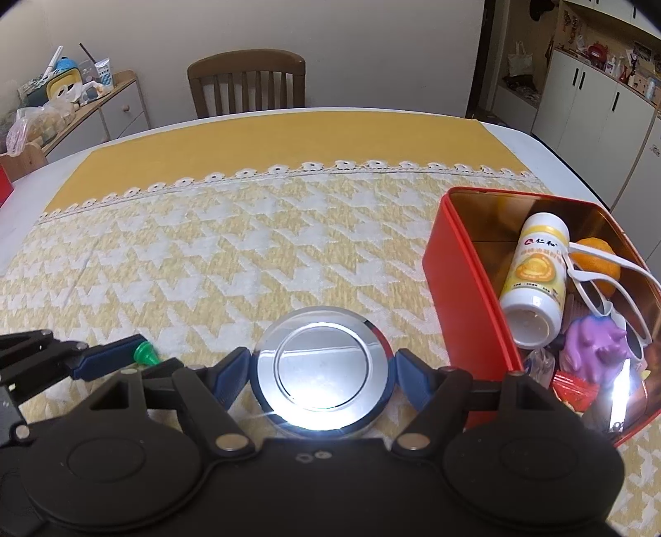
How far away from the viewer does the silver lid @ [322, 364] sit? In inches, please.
5.3 in
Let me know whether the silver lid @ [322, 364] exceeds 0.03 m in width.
yes
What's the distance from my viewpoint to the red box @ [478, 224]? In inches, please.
8.3 in
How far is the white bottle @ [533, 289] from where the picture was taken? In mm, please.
146 mm
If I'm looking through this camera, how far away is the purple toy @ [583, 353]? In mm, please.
127 mm
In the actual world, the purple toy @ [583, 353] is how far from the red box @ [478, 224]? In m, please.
0.124 m
